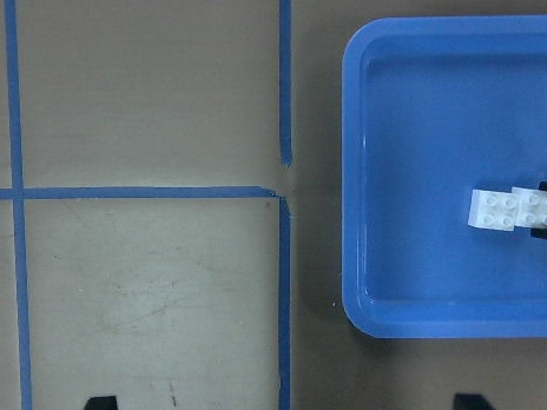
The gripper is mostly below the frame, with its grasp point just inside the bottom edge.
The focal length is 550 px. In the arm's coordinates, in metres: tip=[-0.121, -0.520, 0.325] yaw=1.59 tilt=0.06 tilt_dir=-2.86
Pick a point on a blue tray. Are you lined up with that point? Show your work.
Blue tray: pixel (459, 105)
Spot straight below the gripper: (269, 249)
Gap right in the image ~ 0.166 m
Gap up in the image ~ 0.125 m
Image right, in the arm's axes = (cos(yaw), sin(yaw)) = (cos(1.59), sin(1.59)) = (-0.019, 1.000)
Image up, in the arm's axes = (-sin(yaw), cos(yaw)) = (-1.000, -0.019)
Move = gap right * image right + gap up * image up = 0.166 * (-0.019, 1.000) + 0.125 * (-1.000, -0.019) = (-0.128, 0.164) m
Goal = tip + move = (-0.121, -0.520) + (-0.128, 0.164) = (-0.249, -0.356) m
Distance to move = sqrt((-0.128)**2 + 0.164**2) = 0.208 m
Lined up (within 0.02 m)? 0.208 >= 0.02, so no
